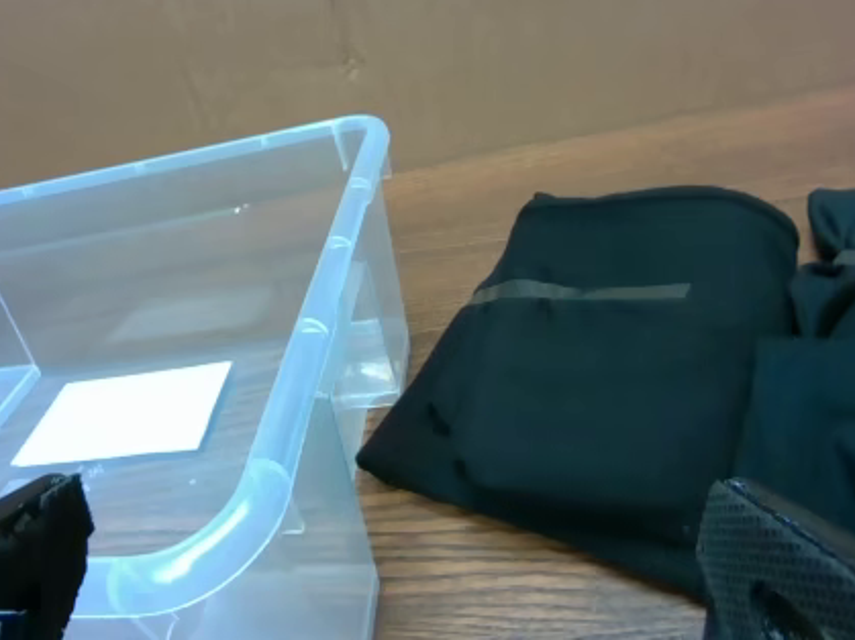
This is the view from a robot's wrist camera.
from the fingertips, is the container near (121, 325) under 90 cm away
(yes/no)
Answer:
Yes.
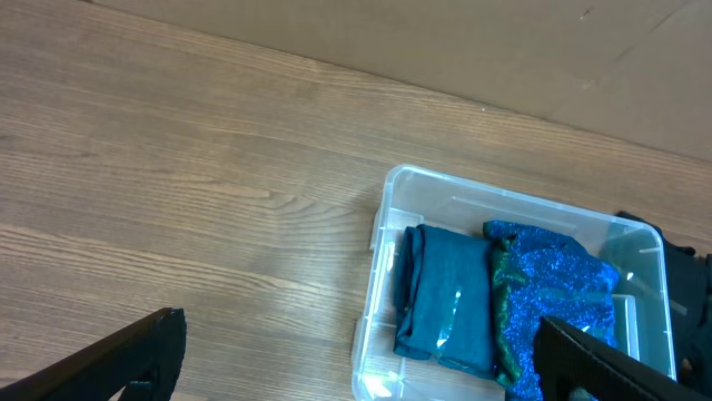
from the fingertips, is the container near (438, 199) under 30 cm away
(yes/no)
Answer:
No.
